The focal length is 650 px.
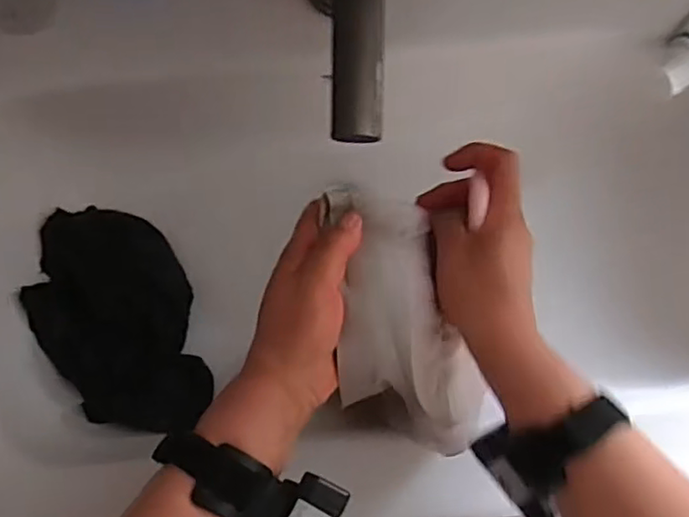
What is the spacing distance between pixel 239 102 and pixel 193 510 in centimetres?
38.7

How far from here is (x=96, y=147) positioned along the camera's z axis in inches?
22.69

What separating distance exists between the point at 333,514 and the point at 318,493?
0.048ft

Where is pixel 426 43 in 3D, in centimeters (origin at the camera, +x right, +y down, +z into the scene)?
(6.5, -17.1, 58.0)

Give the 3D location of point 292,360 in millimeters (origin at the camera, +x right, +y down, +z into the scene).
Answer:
(-31, 59, 359)

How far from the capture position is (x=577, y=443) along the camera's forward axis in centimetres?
34.0

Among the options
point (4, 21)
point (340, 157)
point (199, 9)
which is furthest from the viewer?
point (340, 157)

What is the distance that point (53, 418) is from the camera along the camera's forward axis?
0.51 meters

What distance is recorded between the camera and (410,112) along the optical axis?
0.60m

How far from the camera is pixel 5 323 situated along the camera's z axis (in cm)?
50.3

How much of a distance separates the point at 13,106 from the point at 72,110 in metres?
0.05

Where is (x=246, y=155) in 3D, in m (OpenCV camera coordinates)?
(-0.093, -0.090, 0.621)

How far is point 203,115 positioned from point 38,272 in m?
0.20

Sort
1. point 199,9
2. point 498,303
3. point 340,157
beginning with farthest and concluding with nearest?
point 340,157, point 199,9, point 498,303

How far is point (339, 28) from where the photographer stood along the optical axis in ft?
1.29

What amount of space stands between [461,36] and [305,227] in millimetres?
264

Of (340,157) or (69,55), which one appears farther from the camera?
(340,157)

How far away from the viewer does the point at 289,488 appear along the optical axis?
351mm

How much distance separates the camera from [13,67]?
0.51 m

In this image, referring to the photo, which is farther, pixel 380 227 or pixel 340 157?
pixel 340 157

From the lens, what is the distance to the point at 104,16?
0.54 meters

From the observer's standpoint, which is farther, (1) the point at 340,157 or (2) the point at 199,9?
(1) the point at 340,157

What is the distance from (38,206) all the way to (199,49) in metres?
0.19
